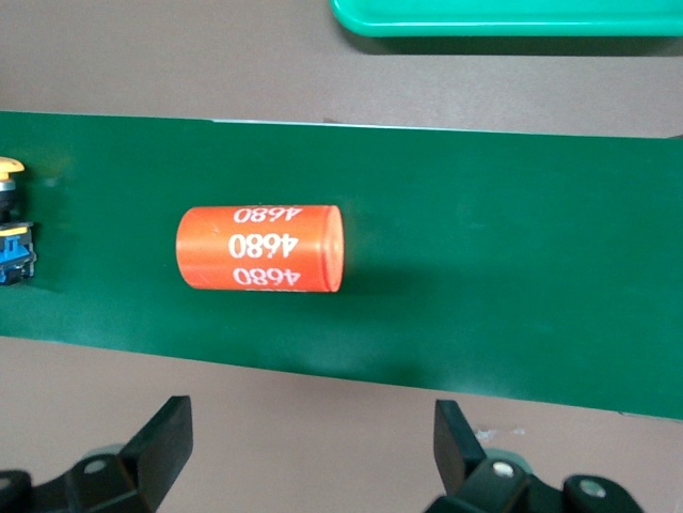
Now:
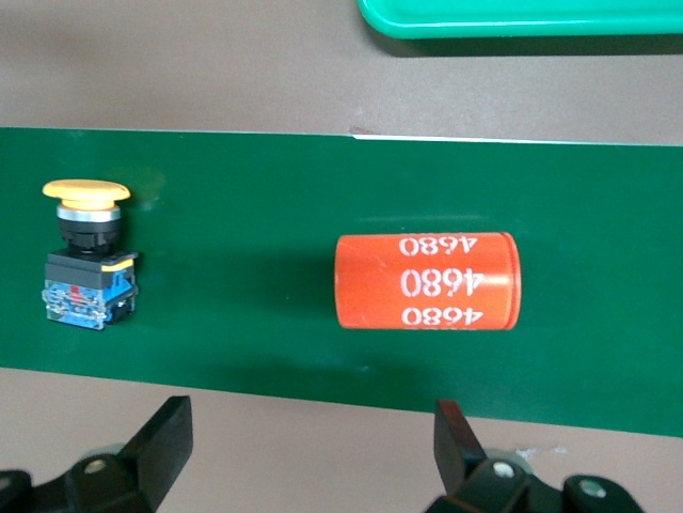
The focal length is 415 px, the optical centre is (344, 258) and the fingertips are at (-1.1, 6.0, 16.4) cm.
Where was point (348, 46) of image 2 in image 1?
[323, 44]
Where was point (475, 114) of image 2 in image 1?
[441, 109]
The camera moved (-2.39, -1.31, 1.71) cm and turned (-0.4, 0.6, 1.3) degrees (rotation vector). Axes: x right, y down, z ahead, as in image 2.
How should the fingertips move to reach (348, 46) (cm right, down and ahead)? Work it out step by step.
In image 1: (323, 44)
Lens distortion: small
With the camera's turn undone = (323, 44) rotated by (0.4, -0.6, -1.3) degrees = (314, 41)
Shift in x = 314 - 348 = -34 px
Pixels from centre = 314 - 344 = -30 px
Depth = (focal length * move right - pixels from centre * move ahead) / shift = (415 * (-2.39) - (-30) * 1.71) / (-34) = (-991.85 - (-51.3)) / (-34) = -940.55 / (-34) = 27.7 cm
Right of the camera ≈ 0.3 cm
Down from the camera ≈ -14.3 cm
Offset = (right, down, depth) - fingertips = (0.3, -14.3, 27.7) - (-1.1, 6.0, 16.4) = (1.4, -20.3, 11.3) cm
Is that point where the fingertips would close? no
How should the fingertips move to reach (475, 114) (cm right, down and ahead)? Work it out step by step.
In image 1: (441, 109)
Lens distortion: small
With the camera's turn undone = (441, 109) rotated by (0.4, -0.6, -1.3) degrees = (433, 104)
Shift in x = 433 - 475 = -42 px
Pixels from centre = 433 - 344 = 89 px
Depth = (focal length * move right - pixels from centre * move ahead) / shift = (415 * (-2.39) - 89 * 1.71) / (-42) = (-991.85 - 152.19) / (-42) = -1144.04 / (-42) = 27.2 cm
Right of the camera = (x - centre x) * depth / focal length = (475 - 344) * 27.2 / 415 = 8.6 cm
Down from the camera = (y - centre y) * depth / focal length = (114 - 258) * 27.2 / 415 = -9.4 cm
Offset = (right, down, depth) - fingertips = (8.6, -9.4, 27.2) - (-1.1, 6.0, 16.4) = (9.7, -15.4, 10.8) cm
Is that point where the fingertips would close? no
